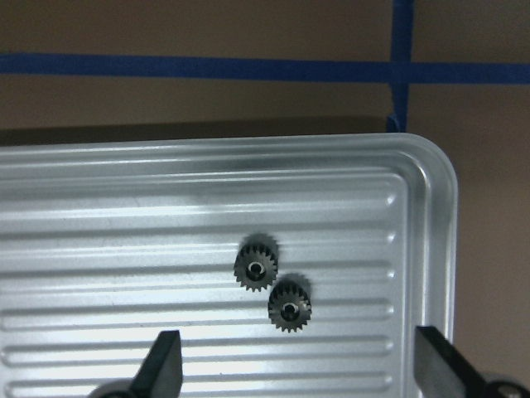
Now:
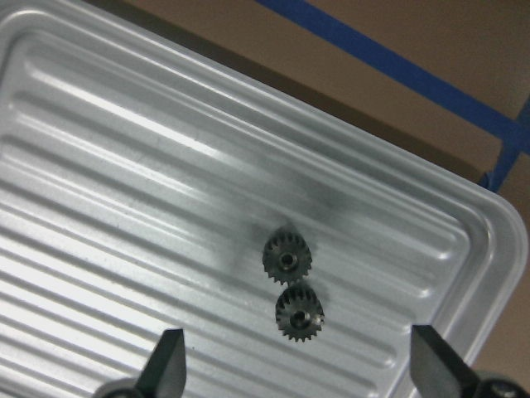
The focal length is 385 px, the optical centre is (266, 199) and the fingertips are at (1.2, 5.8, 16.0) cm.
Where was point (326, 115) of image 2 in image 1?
[226, 139]
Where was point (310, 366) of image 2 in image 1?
[323, 345]
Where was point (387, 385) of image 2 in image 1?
[398, 331]
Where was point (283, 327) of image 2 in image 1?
[279, 324]
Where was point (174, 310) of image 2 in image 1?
[189, 350]
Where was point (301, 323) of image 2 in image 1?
[292, 315]
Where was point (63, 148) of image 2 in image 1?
[42, 262]
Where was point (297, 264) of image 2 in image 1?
[265, 269]
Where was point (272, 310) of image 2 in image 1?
[267, 314]
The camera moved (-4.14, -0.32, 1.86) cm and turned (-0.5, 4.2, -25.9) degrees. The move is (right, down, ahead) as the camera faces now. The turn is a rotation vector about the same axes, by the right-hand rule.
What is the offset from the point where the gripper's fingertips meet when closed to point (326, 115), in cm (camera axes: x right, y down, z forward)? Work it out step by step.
Match in image 1: (226, 139)
Lens distortion: small
Corrected for the turn = (226, 139) rotated by (0.5, -4.2, 25.9) degrees = (229, 117)
Disparity in x = 229 - 326 = -97 px
Pixels from centre = 229 - 266 = -37 px
Depth = (focal length · move right - pixels from centre · move ahead) / disparity = (385 · (-4.14) - (-37) · 1.86) / (-97) = (-1593.9 - (-68.82)) / (-97) = -1525.08 / (-97) = 15.7 cm
Right of the camera = (x - centre x) · depth / focal length = (326 - 266) · 15.7 / 385 = 2.4 cm
Down from the camera = (y - centre y) · depth / focal length = (115 - 199) · 15.7 / 385 = -3.4 cm
From the fingertips = (right, down, depth) - fingertips = (2.4, -3.4, 15.7) - (1.2, 5.8, 16.0) = (1.2, -9.2, -0.3) cm
Would closing now pinch that exact spot? no
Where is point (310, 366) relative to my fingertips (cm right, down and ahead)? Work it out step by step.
Match in image 1: (323, 345)
Lens distortion: small
Corrected for the turn = (323, 345) rotated by (0.5, -4.2, 25.9) degrees = (227, 345)
Disparity in x = 227 - 310 = -83 px
Pixels from centre = 227 - 266 = -39 px
Depth = (focal length · move right - pixels from centre · move ahead) / disparity = (385 · (-4.14) - (-39) · 1.86) / (-83) = (-1593.9 - (-72.54)) / (-83) = -1521.36 / (-83) = 18.3 cm
Right of the camera = (x - centre x) · depth / focal length = (310 - 266) · 18.3 / 385 = 2.1 cm
Down from the camera = (y - centre y) · depth / focal length = (366 - 199) · 18.3 / 385 = 7.9 cm
From the fingertips = (right, down, depth) - fingertips = (2.1, 7.9, 18.3) - (1.2, 5.8, 16.0) = (0.9, 2.1, 2.3) cm
Would closing now pinch that exact spot? no
